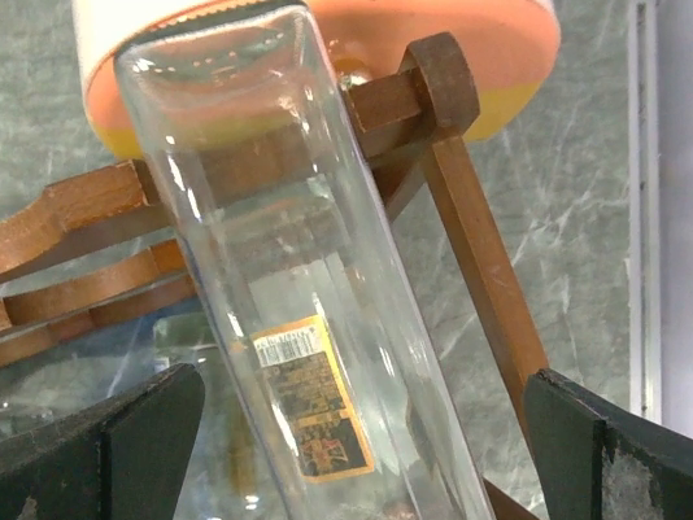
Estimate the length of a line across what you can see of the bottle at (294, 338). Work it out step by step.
Real size ≈ 5.3 cm
Edges: (228, 362), (413, 296)
Apparent size = √((413 - 228)² + (362 - 296)²) = 196 px
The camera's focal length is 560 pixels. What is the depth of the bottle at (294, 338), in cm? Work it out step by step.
Distance = focal length × real size / apparent size = 560 × 5.3 / 196 = 15.1 cm
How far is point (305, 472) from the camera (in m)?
0.15
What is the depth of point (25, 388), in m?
0.40
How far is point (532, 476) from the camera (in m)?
0.45
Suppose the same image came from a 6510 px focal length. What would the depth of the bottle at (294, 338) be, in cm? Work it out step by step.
Distance = focal length × real size / apparent size = 6510 × 5.3 / 196 = 176.0 cm
